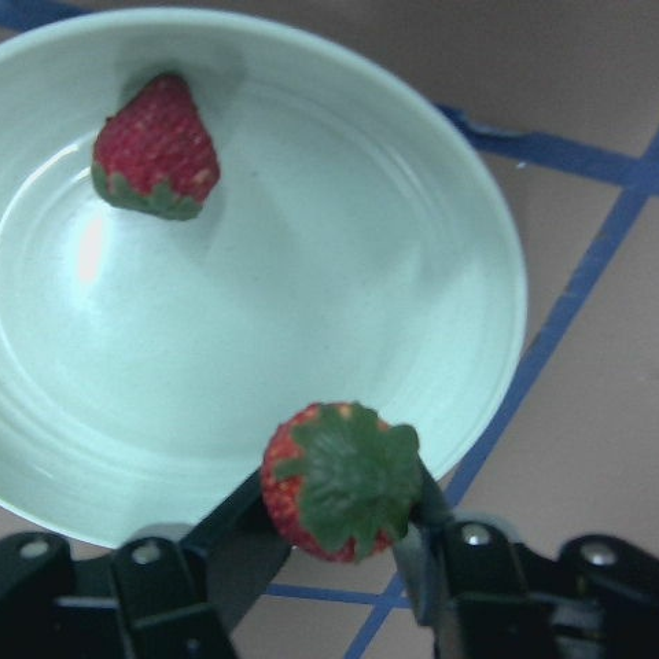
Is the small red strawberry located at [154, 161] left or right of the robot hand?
left
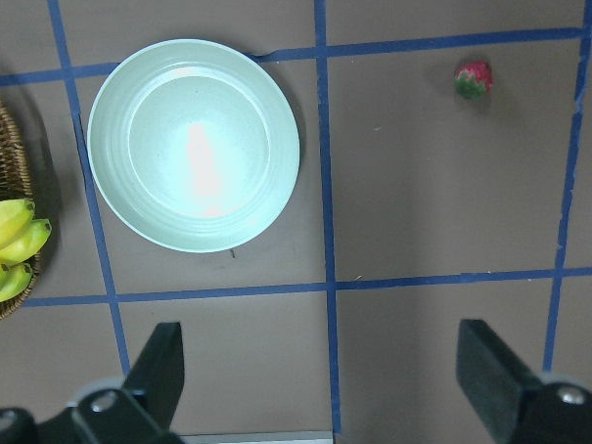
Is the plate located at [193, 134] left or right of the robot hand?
left
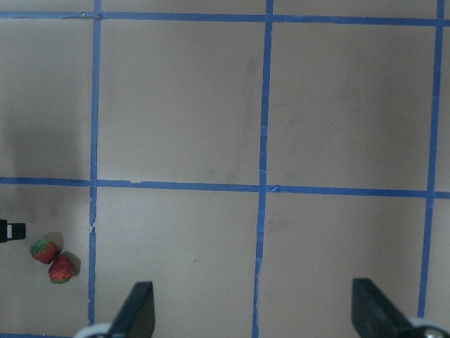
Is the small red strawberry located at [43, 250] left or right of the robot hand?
left
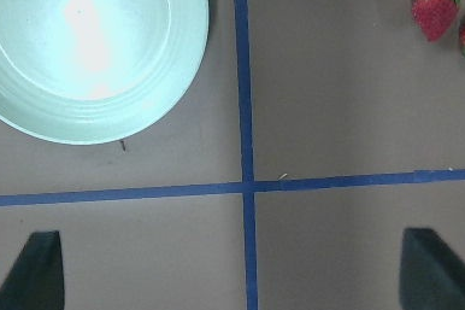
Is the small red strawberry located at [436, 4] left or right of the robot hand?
right
